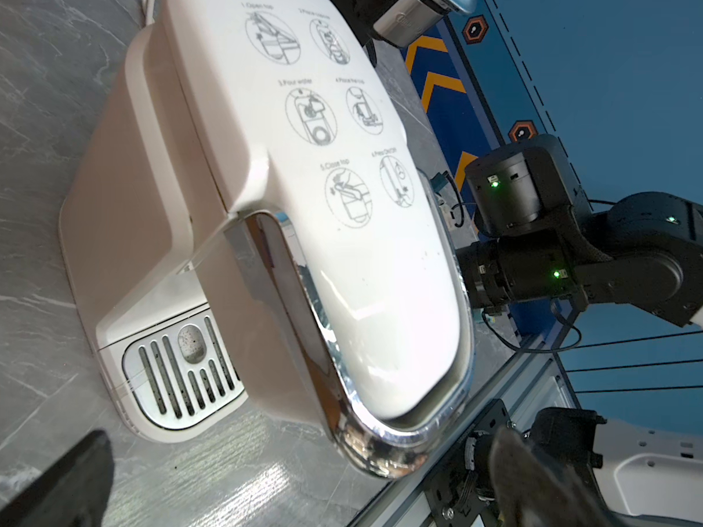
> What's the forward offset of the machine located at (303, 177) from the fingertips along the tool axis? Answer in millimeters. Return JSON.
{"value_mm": 65}
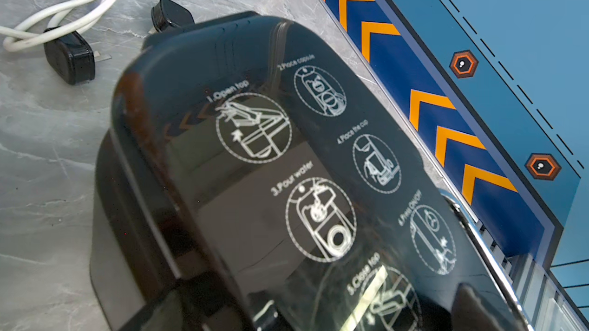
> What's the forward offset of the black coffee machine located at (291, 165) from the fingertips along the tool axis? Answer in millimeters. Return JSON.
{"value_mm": 22}
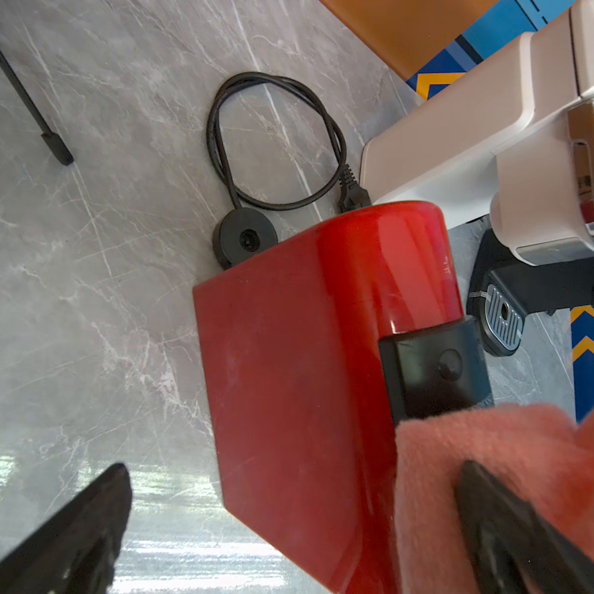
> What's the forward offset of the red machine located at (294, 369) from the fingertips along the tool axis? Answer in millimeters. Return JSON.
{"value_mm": 84}
